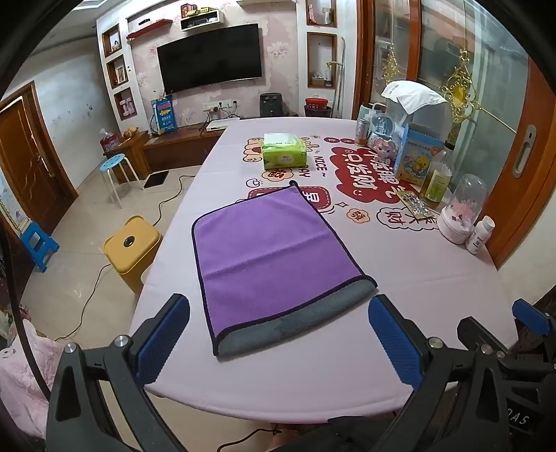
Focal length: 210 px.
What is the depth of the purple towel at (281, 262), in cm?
41.9
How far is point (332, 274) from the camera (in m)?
0.386
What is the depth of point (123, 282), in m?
1.224
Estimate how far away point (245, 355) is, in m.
0.297
